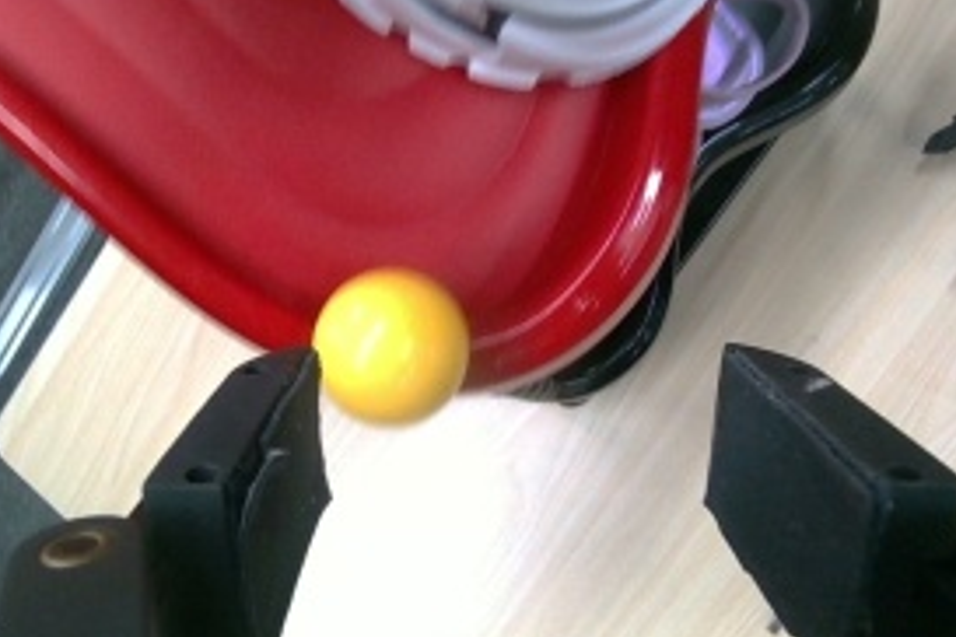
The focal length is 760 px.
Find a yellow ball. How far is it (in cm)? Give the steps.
Pixel: (393, 344)
Edge pixels: (392, 267), (392, 425)
Size in pixels = 425 − 267 = 158 px
Physical size ≈ 3.1 cm
Depth = focal length × physical size / size in pixels = 760 × 3.1 / 158 = 14.9 cm
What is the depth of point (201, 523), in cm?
7.1
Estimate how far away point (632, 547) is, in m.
0.466
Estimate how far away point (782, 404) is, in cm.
8.6
